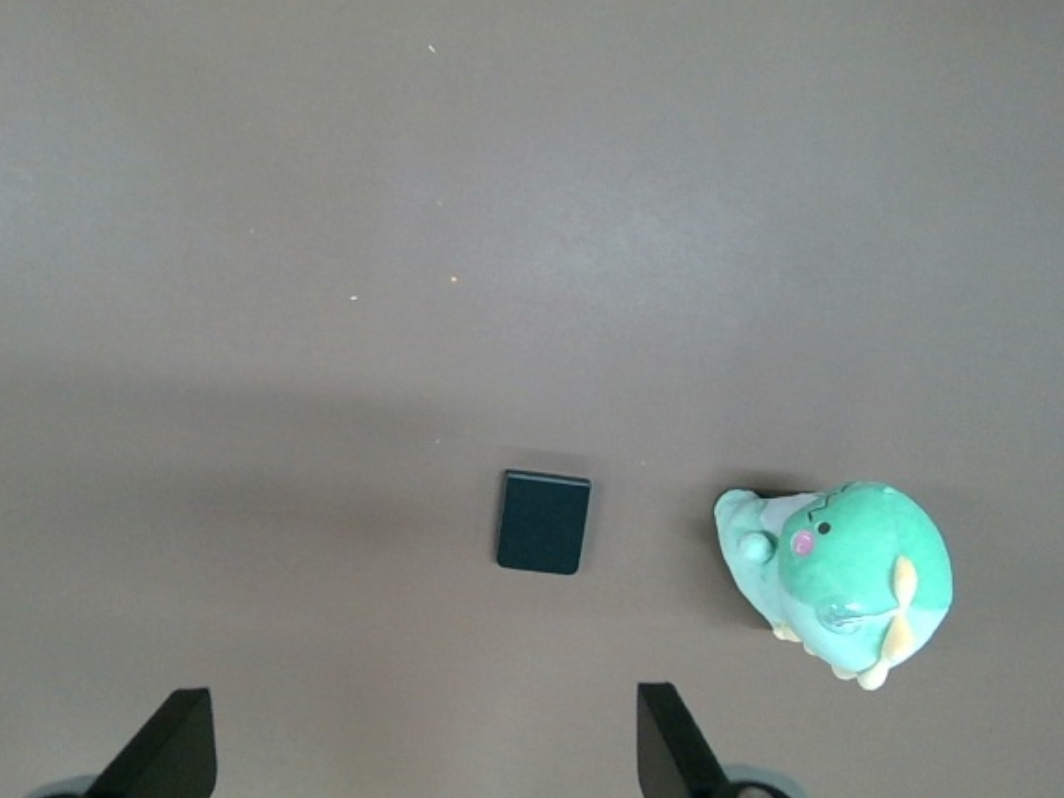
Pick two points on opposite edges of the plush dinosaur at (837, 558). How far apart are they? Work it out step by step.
Real size ≈ 14.5 cm
Edges: (778, 496), (920, 646)
Apparent size = √((920 − 778)² + (646 − 496)²) = 207 px
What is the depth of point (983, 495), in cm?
60.5
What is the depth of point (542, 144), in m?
0.566
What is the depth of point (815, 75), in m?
0.551
